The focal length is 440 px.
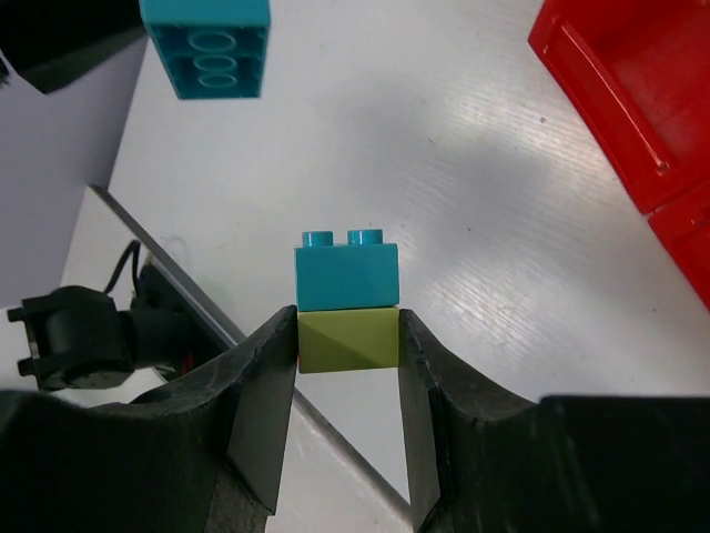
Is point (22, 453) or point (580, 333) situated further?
point (580, 333)

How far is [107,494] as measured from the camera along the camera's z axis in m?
0.045

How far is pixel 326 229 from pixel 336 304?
0.243 m

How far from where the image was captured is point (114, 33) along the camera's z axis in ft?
0.484

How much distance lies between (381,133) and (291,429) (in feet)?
0.882

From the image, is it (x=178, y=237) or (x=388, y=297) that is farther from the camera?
(x=178, y=237)

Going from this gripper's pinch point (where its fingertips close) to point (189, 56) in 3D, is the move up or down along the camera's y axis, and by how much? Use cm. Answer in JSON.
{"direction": "up", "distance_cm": 7.7}

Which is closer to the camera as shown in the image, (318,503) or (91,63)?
(91,63)

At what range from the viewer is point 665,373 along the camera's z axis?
233 millimetres

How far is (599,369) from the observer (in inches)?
9.91

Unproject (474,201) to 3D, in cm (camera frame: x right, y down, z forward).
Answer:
(7.5, -4.3, 29.5)

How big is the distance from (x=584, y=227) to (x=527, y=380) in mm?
101

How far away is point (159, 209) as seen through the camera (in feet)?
1.731

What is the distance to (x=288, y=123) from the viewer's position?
0.398 meters

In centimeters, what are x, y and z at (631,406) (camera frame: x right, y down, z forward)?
(2.1, 1.1, 3.3)

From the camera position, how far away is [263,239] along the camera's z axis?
418 mm

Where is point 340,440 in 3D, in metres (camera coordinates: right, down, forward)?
(-0.020, 0.147, 0.364)

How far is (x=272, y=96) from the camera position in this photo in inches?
16.15

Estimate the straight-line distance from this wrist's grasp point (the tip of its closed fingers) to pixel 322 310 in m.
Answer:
0.018

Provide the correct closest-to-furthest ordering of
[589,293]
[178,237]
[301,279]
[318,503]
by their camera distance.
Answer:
1. [301,279]
2. [589,293]
3. [318,503]
4. [178,237]

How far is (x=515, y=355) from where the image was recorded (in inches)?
11.03

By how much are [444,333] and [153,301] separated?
361mm

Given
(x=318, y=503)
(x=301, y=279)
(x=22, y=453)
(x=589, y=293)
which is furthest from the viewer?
(x=318, y=503)

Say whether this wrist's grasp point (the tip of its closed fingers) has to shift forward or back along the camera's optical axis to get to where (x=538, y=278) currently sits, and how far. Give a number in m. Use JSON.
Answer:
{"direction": "forward", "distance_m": 0.122}

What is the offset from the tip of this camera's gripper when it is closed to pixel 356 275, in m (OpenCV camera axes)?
(0.003, -0.015, -0.016)

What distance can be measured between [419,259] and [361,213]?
2.53 inches

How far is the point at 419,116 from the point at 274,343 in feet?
0.834
